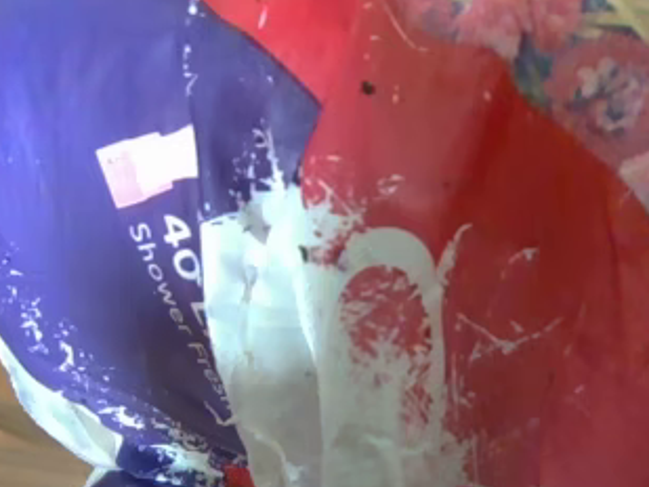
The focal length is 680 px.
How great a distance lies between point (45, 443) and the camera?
193mm

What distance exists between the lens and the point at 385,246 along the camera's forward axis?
0.072 metres

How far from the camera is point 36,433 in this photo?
0.635 ft

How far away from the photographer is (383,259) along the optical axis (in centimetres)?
7.2

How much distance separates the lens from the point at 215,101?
79 millimetres
